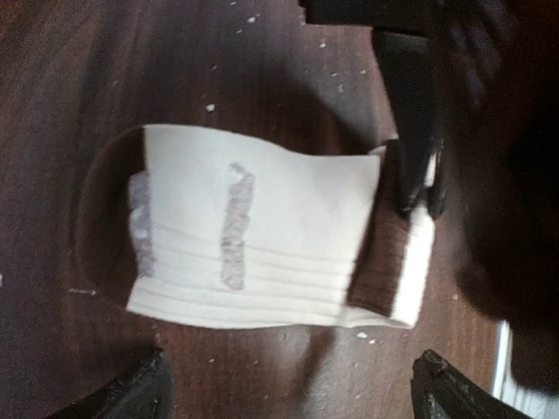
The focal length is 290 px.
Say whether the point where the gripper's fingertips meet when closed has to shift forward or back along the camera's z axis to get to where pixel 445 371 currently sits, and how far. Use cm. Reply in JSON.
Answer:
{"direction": "back", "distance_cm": 2.1}

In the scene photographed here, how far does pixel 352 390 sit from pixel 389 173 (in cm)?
10.3

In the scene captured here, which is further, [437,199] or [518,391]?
[518,391]

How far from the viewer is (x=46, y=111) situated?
0.300 ft

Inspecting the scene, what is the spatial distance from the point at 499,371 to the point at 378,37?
235 mm

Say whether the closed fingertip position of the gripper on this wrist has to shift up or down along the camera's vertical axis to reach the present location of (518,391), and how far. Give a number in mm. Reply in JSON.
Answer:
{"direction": "down", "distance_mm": 99}

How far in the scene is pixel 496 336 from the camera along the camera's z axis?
16.5cm

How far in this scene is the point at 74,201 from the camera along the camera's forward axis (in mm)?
93

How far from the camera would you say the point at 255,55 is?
0.129m

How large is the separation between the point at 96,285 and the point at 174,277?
0.104 feet

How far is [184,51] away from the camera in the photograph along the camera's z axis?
0.117 metres

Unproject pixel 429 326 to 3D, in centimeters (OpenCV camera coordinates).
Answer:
(7.8, 5.9, 14.2)

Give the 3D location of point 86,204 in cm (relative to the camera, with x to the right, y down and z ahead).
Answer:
(-7.7, -0.5, 9.5)

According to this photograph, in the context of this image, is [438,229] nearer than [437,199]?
No

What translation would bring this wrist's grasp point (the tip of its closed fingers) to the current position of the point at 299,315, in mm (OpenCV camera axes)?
(4, -13, 22)

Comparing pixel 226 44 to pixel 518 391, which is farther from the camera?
pixel 518 391

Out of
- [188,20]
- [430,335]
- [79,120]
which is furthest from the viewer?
[430,335]

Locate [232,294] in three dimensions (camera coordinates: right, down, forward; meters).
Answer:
(-0.020, 0.028, 0.106)

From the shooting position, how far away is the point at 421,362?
0.085m

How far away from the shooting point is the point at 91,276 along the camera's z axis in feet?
0.301

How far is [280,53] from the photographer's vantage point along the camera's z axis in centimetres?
13.4

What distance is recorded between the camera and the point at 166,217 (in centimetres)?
10.1

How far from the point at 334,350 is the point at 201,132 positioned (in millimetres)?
109

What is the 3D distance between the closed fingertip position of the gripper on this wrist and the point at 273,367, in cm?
2.1

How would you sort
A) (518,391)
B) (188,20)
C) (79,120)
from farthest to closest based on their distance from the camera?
(518,391) > (188,20) > (79,120)

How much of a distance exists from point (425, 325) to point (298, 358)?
0.248 ft

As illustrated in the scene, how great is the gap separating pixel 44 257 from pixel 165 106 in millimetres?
79
